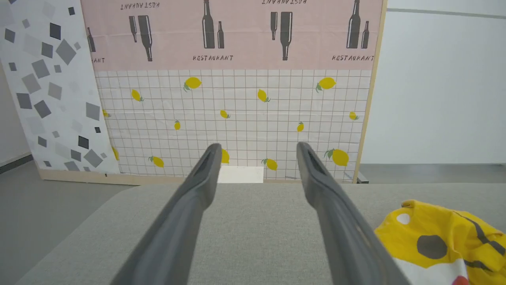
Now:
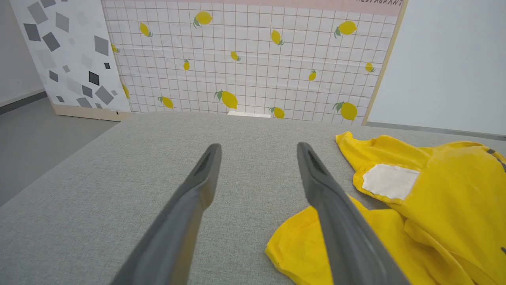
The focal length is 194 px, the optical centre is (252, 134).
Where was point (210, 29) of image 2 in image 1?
[200, 91]
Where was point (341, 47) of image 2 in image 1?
[324, 100]
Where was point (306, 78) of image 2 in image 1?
[295, 129]
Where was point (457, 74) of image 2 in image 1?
[436, 111]
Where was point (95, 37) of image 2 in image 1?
[87, 103]
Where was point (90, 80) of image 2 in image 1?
[79, 144]
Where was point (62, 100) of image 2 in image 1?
[49, 165]
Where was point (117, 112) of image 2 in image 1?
[105, 174]
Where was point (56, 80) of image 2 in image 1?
[44, 145]
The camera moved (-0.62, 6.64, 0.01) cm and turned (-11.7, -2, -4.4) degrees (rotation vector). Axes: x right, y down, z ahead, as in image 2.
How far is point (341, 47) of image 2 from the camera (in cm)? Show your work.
Match in image 1: (324, 100)
Lens distortion: small
Without the rotation = (324, 100) rotated by (11.7, 2, 4.4) degrees = (340, 63)
Shift in y = 63 - 47 = 16 px
Pixels from centre = 63 - 134 = -71 px
Depth = (focal length * move down - pixels from centre * move ahead) / shift = (194 * 6.64 - (-71) * 0.01) / 16 = (1288.16 - (-0.71)) / 16 = 1288.87 / 16 = 80.6 cm
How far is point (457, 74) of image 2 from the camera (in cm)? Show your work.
Match in image 1: (436, 111)
Lens distortion: too large to triangulate
Estimated depth ~ 95.0 cm
